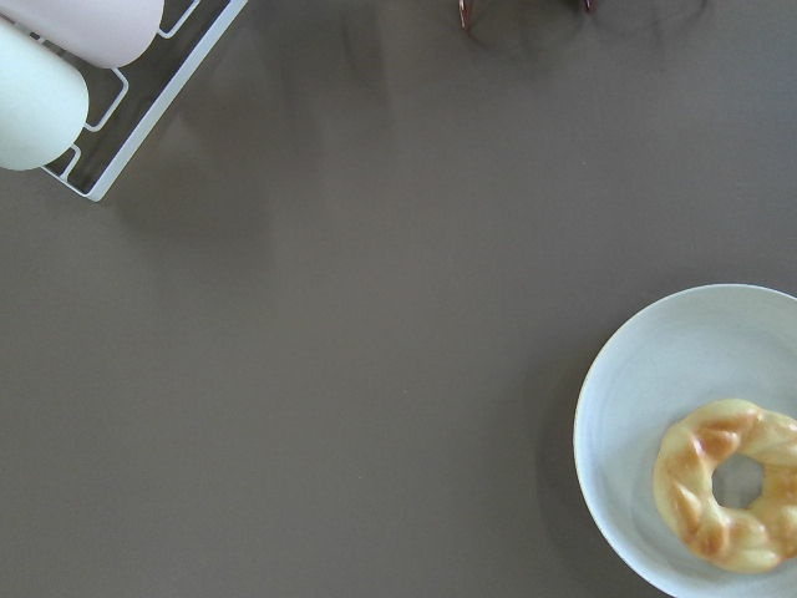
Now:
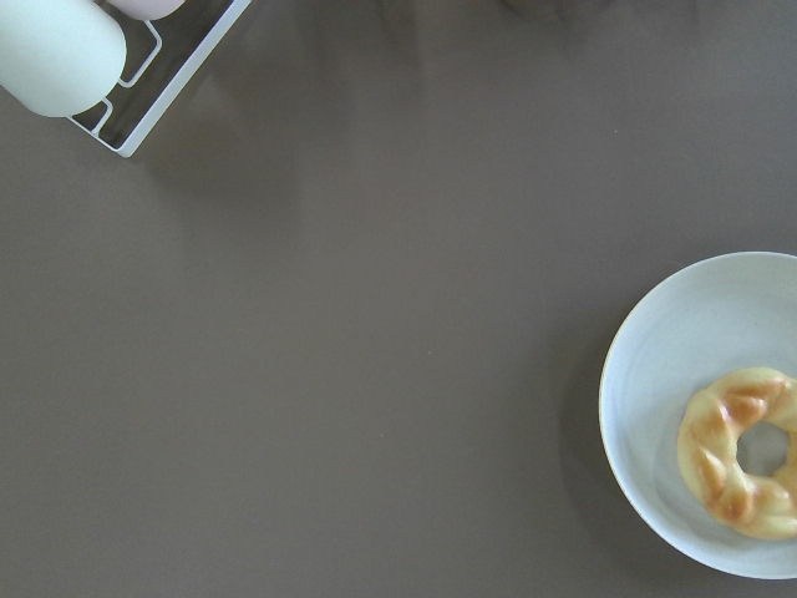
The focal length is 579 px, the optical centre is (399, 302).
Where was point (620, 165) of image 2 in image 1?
[590, 197]
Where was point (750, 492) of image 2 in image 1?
[726, 527]
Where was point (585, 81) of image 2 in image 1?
[554, 114]
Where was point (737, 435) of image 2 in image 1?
[712, 469]
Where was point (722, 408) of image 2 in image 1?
[696, 442]
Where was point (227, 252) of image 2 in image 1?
[199, 293]
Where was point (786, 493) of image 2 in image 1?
[762, 527]
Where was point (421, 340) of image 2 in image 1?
[396, 378]
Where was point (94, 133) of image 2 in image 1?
[63, 179]
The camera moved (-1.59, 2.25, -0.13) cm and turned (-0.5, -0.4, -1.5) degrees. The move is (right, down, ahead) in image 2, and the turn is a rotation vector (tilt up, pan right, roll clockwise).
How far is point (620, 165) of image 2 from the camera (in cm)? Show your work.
In image 1: (590, 197)
Lens distortion: small
Without the rotation = (590, 197) rotated by (0.5, 0.4, 1.5) degrees = (598, 197)
Shift in y = 197 - 165 = 32 px
Pixels from centre = 197 - 302 = -105 px
Depth = (focal length · move down - pixels from centre · move ahead) / shift = (579 · 2.25 - (-105) · (-0.13)) / 32 = (1302.75 - 13.65) / 32 = 1289.1 / 32 = 40.3 cm
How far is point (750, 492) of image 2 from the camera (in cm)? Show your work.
In image 1: (726, 527)
Lens distortion: small
Without the rotation = (726, 527) rotated by (0.5, 0.4, 1.5) degrees = (724, 531)
Shift in y = 531 - 492 = 39 px
Pixels from centre = 531 - 302 = 229 px
Depth = (focal length · move down - pixels from centre · move ahead) / shift = (579 · 2.25 - 229 · (-0.13)) / 39 = (1302.75 - (-29.77)) / 39 = 1332.52 / 39 = 34.2 cm
